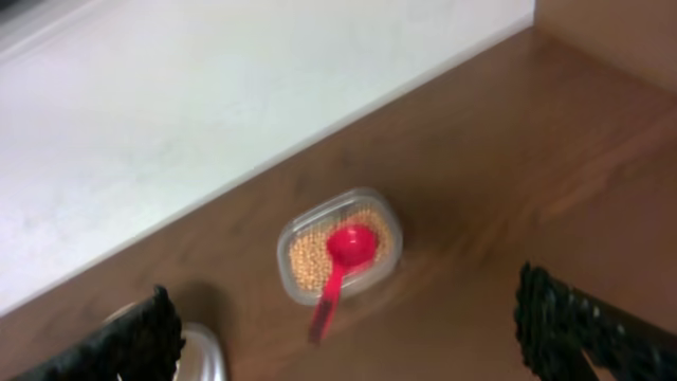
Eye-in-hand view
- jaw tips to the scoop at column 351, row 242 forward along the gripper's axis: 31.1 centimeters
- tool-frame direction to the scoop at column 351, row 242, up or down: Down
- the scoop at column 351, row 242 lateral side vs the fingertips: Right
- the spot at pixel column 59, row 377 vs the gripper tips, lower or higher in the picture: Lower
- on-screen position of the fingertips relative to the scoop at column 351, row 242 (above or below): Below
